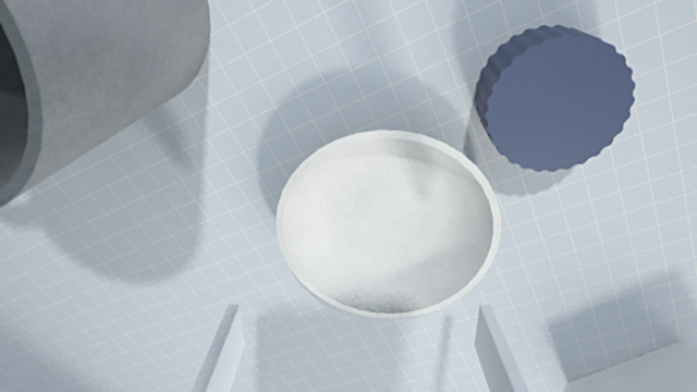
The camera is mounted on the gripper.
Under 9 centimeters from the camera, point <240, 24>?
no

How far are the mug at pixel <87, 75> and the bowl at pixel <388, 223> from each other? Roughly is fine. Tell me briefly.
13 centimeters

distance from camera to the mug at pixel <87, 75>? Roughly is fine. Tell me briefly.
Maybe 10 centimeters.

